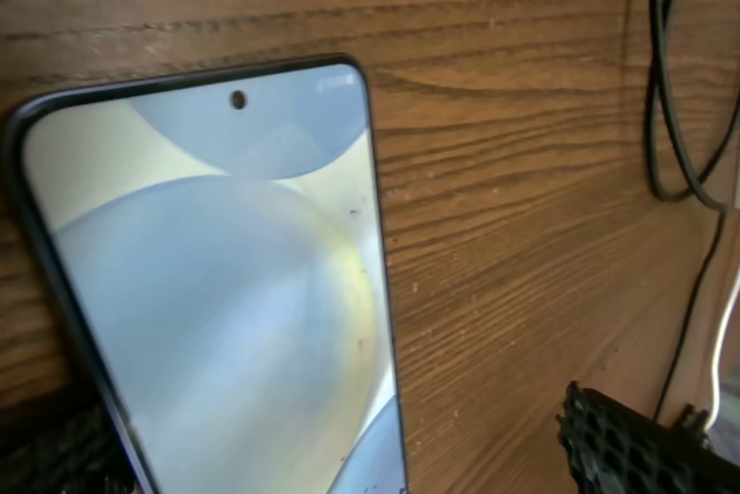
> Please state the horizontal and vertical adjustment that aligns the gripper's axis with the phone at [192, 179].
3.1 cm to the left, then 4.6 cm up
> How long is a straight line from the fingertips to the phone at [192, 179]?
5.7 cm
